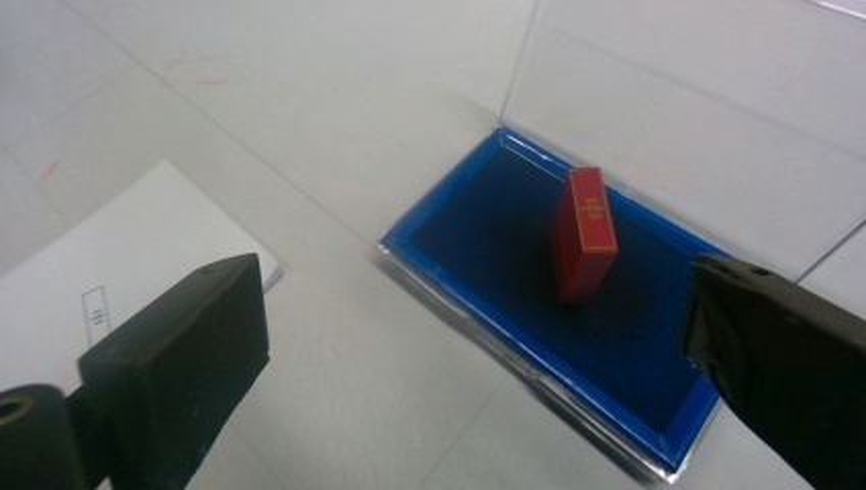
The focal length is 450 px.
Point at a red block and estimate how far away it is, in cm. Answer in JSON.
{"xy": [585, 235], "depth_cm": 13.5}
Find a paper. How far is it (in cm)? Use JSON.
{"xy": [113, 284], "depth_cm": 20.8}
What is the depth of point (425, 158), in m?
0.229
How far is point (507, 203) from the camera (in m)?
0.193
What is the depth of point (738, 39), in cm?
25.0
